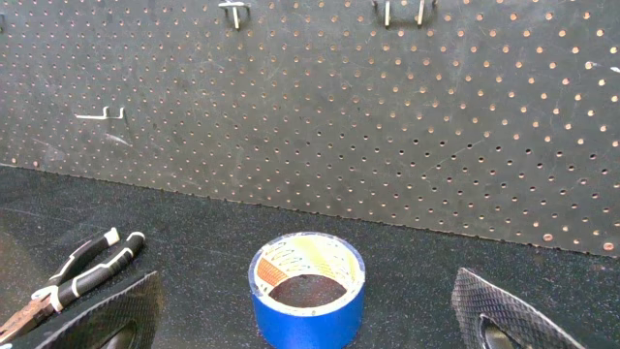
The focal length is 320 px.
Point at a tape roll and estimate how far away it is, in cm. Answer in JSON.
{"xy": [302, 253], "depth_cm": 29.4}
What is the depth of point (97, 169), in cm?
48.7
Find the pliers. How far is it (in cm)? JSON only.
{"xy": [68, 285], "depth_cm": 29.2}
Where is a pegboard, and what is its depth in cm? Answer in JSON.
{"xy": [433, 126], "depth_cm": 32.0}
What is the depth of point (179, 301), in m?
0.292
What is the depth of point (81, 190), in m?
0.470
